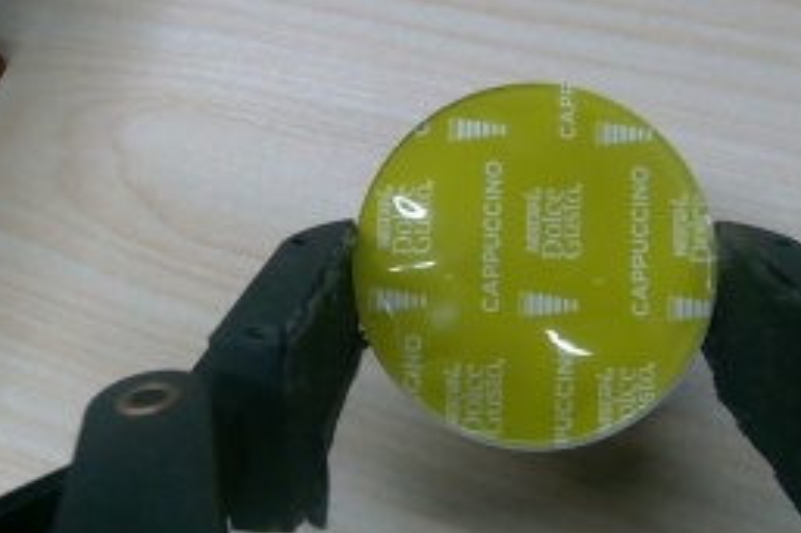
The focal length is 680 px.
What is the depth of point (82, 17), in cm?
16.7
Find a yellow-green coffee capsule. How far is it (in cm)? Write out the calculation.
Location: (534, 269)
Endpoints: (536, 85), (536, 447)
Span in pixels = 447 - 85 = 362 px
Actual span ≈ 4.6 cm
Depth = focal length · actual span / span in pixels = 680 · 4.6 / 362 = 8.6 cm
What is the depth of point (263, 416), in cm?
6.6
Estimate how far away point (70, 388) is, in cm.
13.2
